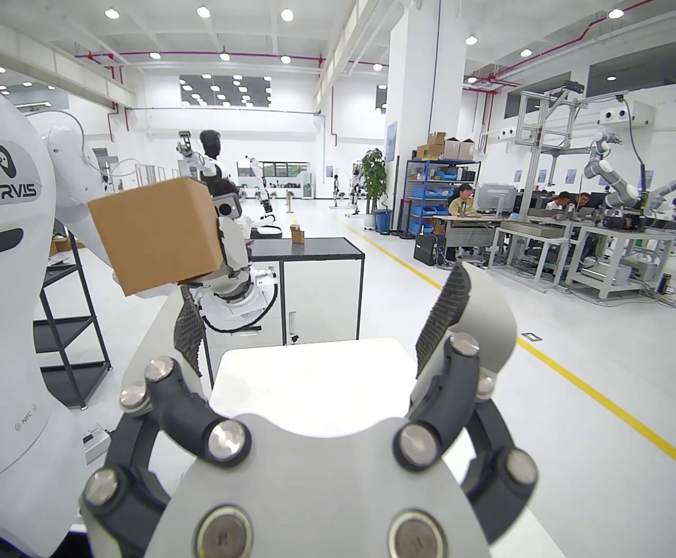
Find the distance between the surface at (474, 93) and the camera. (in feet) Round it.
Maybe 19 ft.

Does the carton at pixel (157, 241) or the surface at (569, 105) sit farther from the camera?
Looks like the surface at (569, 105).

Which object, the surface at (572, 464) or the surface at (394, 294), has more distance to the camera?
The surface at (394, 294) is deeper.

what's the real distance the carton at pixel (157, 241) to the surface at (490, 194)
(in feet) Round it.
Around 14 ft.

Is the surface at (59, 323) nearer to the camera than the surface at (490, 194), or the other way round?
The surface at (59, 323) is in front.

